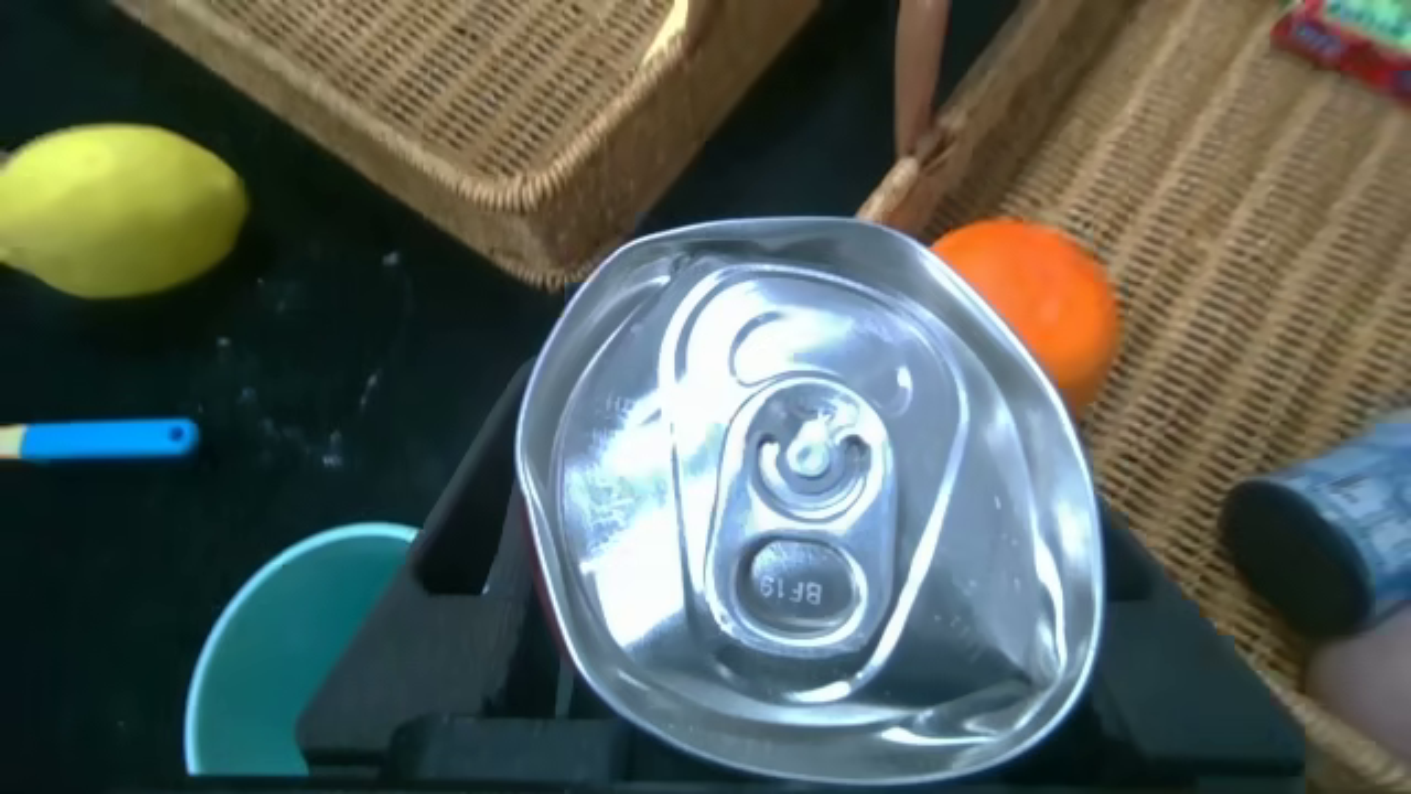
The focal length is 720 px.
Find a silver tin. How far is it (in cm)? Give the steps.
Position in the image: (805, 481)
Edge pixels: (531, 519), (1093, 484)
Apparent span = sqrt((1093 - 531)**2 + (519 - 484)**2) = 563 px
True span ~ 6.5 cm
Depth = focal length * true span / apparent span = 720 * 6.5 / 563 = 8.3 cm
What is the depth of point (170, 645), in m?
0.266
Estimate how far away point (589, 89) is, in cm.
32.5
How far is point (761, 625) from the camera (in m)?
0.077
